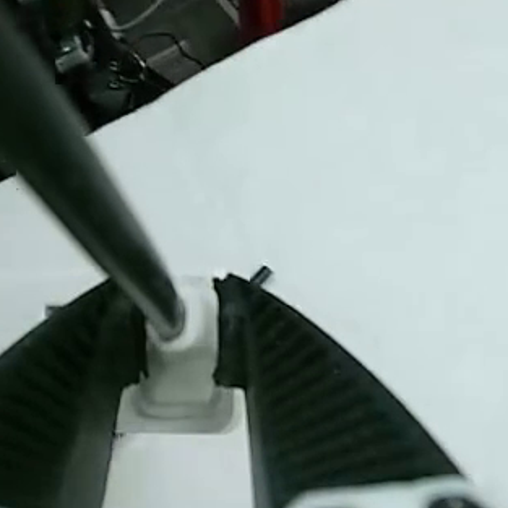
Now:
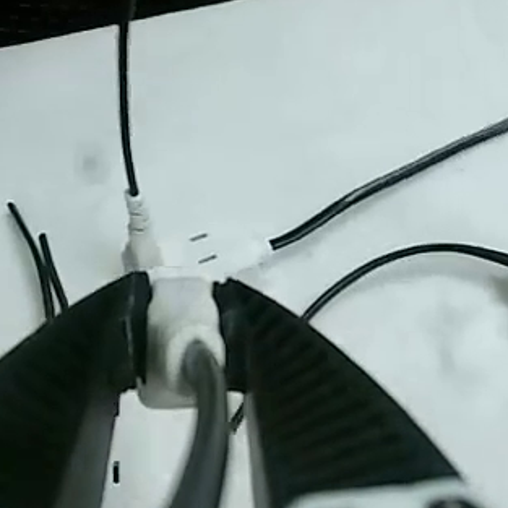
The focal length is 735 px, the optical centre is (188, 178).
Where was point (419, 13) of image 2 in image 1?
[142, 178]
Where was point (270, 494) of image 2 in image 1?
on the gripper
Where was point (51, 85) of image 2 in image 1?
out of view
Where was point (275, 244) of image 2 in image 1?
out of view
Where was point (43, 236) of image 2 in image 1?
out of view
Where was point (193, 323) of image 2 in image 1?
moved
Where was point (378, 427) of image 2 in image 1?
on the gripper
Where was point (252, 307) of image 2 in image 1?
on the gripper
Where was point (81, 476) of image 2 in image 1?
on the gripper
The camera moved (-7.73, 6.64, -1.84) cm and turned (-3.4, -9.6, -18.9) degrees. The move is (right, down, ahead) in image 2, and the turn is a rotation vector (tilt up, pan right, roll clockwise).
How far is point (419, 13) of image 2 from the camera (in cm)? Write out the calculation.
In image 1: (142, 178)
Lens distortion: small
Without the rotation = (142, 178) rotated by (3.4, 9.6, 18.9) degrees = (273, 140)
Shift in x = 273 - 419 = -146 px
Pixels from centre = 273 - 188 = 85 px
Depth = (focal length * move right - pixels from centre * move ahead) / shift = (735 * (-7.73) - 85 * (-1.84)) / (-146) = (-5681.55 - (-156.4)) / (-146) = -5525.15 / (-146) = 37.8 cm
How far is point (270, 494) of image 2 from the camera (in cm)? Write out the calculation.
In image 1: it moves with the camera, so can't triangulate
Depth ~ 8.3 cm
